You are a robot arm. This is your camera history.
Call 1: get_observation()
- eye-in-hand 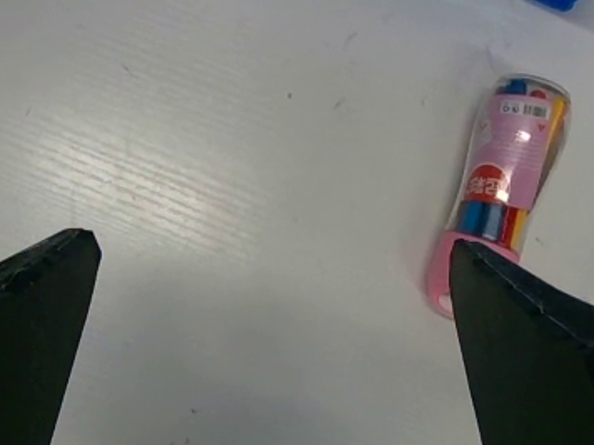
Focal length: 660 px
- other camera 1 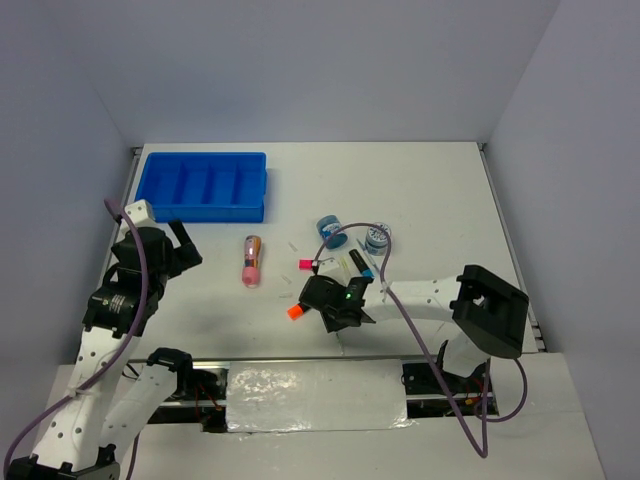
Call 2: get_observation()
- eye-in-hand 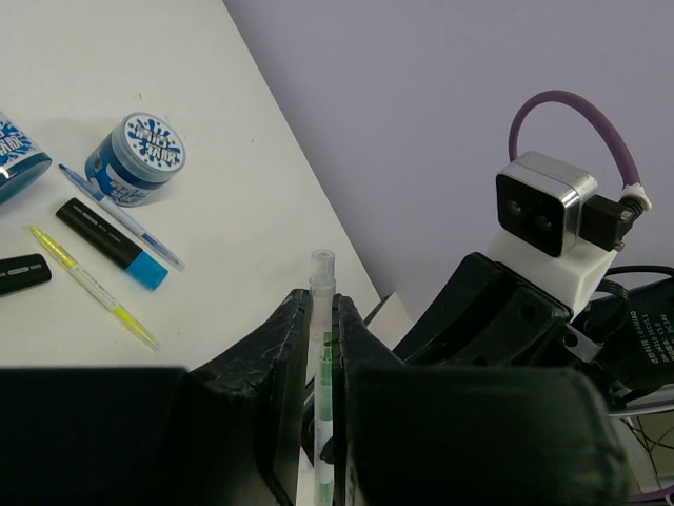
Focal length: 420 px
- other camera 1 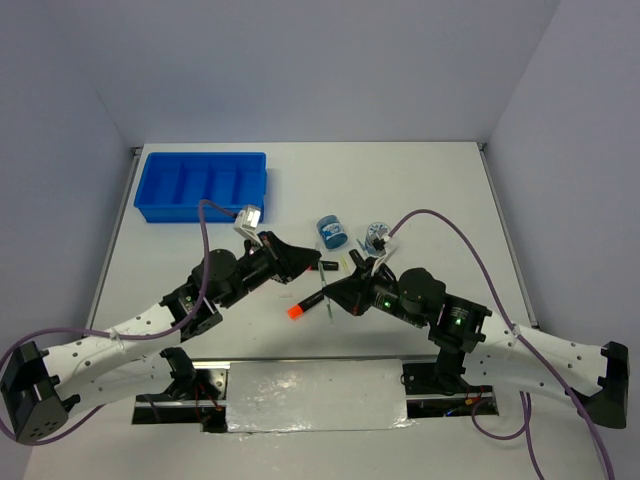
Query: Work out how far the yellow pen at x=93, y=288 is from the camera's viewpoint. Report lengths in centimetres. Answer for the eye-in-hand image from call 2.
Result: 34.6
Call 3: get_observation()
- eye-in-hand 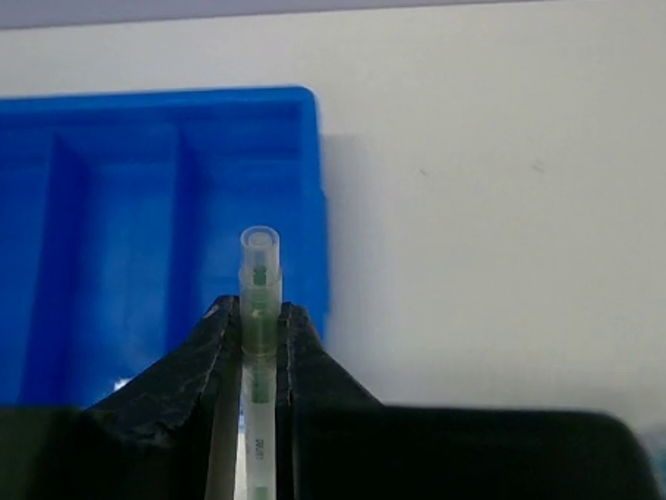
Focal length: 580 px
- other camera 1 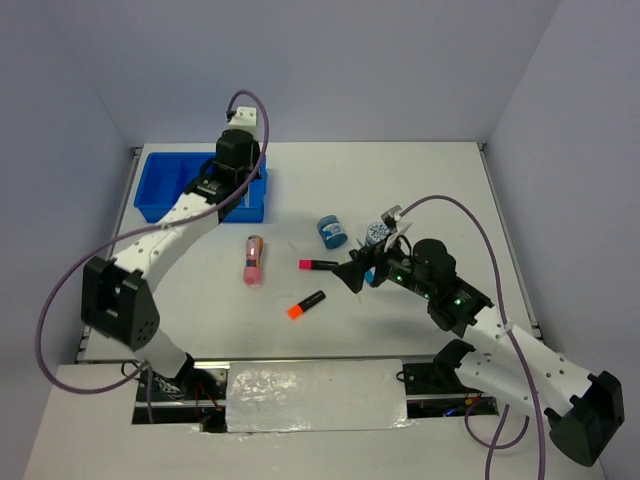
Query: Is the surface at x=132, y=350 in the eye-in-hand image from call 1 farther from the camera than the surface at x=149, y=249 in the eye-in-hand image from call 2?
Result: no
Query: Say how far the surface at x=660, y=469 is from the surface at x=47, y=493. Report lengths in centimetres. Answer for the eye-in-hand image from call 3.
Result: 3.8
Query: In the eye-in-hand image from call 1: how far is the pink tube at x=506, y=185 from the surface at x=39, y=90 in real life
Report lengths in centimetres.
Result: 25.0
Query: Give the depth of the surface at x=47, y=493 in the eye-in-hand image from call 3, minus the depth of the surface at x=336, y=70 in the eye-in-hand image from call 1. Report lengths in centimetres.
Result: -33.2
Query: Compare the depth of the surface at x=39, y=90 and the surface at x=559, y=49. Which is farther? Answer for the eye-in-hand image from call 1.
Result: surface at x=559, y=49
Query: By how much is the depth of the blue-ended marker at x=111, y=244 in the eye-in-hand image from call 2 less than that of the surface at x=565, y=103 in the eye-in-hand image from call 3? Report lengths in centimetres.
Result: 8.7
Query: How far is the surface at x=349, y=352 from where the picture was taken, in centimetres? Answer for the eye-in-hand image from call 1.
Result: 36.2
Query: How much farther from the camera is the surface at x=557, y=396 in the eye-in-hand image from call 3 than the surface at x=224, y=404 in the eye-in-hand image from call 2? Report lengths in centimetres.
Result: 33.7
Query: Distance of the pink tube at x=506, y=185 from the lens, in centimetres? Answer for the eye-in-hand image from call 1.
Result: 34.3
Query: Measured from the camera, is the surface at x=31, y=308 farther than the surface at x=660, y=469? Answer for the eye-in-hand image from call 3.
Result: yes
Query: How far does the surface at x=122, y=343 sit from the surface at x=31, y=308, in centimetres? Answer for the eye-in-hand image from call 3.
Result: 6.8
